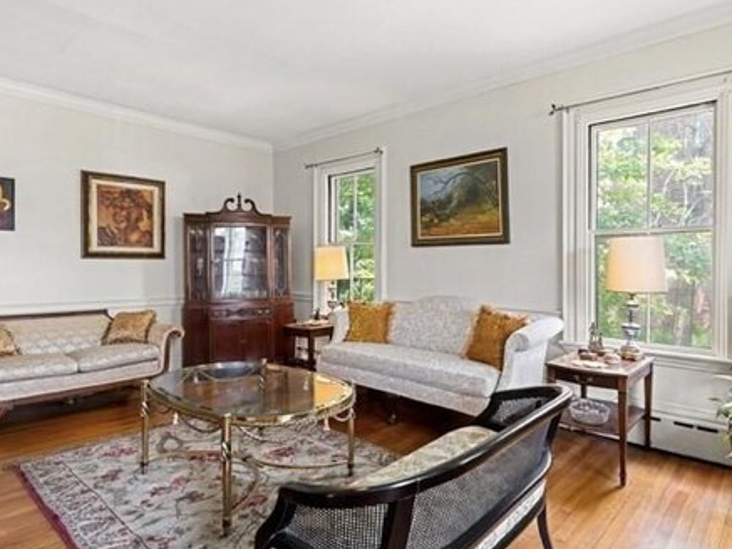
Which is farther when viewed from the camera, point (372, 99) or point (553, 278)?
point (372, 99)

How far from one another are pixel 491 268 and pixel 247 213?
8.60 feet

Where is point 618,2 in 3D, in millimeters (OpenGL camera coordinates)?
(1447, 1552, -2693)

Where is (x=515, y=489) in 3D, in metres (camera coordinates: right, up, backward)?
(0.50, -0.72, -1.57)

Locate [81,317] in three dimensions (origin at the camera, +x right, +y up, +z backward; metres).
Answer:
(-2.54, -0.39, -4.43)

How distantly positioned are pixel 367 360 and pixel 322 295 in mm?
1869

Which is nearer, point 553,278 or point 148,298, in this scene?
point 553,278

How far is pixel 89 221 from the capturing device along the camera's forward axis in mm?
4593

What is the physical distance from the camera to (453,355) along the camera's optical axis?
357cm

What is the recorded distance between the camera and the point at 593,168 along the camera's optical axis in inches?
132

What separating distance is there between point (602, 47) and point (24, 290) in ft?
16.1

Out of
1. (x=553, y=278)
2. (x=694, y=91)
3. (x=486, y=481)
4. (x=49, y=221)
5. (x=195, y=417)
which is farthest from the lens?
(x=49, y=221)

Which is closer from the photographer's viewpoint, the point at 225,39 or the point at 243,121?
the point at 225,39

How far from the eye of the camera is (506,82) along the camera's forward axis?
3764mm

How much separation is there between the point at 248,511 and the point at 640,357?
243cm

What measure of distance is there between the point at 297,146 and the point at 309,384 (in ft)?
11.9

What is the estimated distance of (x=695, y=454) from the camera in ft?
9.29

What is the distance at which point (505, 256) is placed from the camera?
381cm

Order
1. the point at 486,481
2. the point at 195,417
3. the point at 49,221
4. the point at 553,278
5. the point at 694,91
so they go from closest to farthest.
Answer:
the point at 486,481 < the point at 195,417 < the point at 694,91 < the point at 553,278 < the point at 49,221

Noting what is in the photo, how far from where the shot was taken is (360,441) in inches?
128

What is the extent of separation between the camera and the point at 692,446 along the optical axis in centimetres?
285

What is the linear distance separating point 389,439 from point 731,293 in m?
2.30

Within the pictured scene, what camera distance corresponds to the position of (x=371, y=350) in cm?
380
